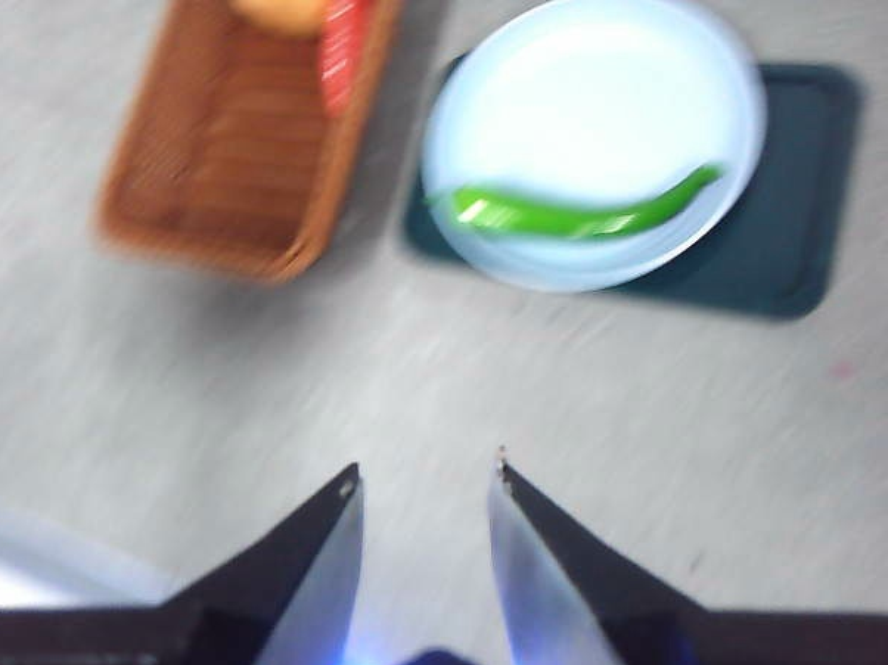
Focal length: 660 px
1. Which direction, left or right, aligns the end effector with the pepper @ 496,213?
Right, that's it.
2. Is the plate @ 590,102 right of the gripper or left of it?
Going by the photo, right.
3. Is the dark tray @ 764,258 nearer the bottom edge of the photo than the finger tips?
No.
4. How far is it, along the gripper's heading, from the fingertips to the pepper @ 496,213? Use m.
About 0.307 metres.
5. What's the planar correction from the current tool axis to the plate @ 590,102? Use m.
The gripper should go 0.108 metres to the right and 0.066 metres up.
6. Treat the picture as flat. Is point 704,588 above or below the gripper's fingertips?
In the picture, point 704,588 is below the gripper's fingertips.
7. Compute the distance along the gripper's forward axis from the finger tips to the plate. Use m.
Something like 0.367 metres.
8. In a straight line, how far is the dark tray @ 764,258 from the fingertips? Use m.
That's about 0.340 metres.
